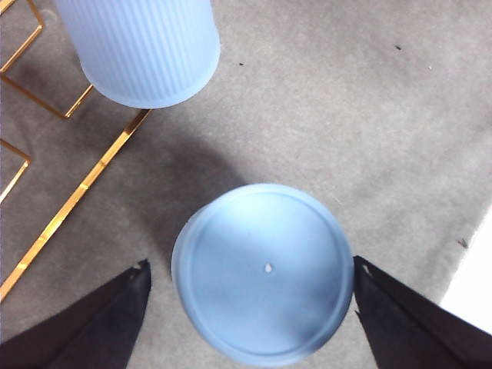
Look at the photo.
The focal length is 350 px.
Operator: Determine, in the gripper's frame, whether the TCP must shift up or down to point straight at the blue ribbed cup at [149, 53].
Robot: Move up.
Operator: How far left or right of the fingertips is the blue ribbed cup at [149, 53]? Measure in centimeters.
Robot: 5.1 cm to the left.
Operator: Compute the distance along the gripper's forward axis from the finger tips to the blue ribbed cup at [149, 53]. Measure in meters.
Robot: Around 0.079 m forward.
